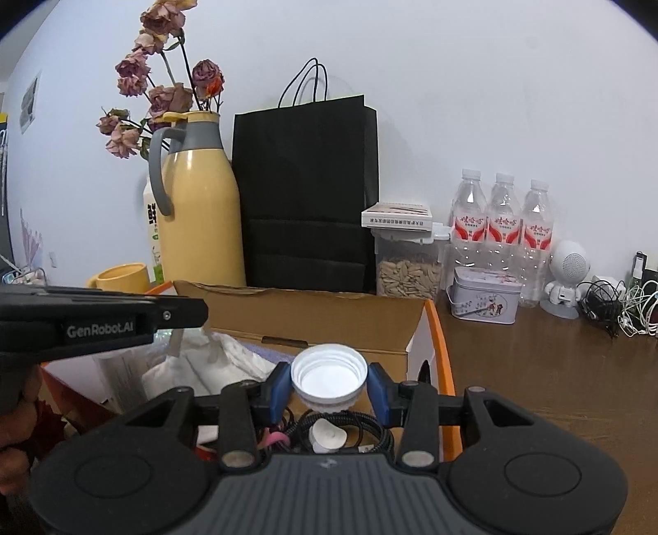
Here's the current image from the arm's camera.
- Work out how far the white screw cap at column 329, row 376 is from the camera's viewpoint. Answer in cm.
= 12
- Let me know the depth of the spot at column 221, row 319. Answer in cm.
= 37
- Estimate how far from the lens the spot at column 542, row 387 is. Answer in cm.
= 26
- From the camera, how far is the spot at column 484, row 194? Answer in cm.
= 47
- What distance separates the spot at column 582, row 206 from the camera? Answer in cm.
= 41
- How far into the scene is the spot at column 231, row 447, counting from the camera? Answer in cm.
= 6
- What distance separates the spot at column 231, row 447 from the white screw cap at column 329, row 376? Answer in cm.
= 7
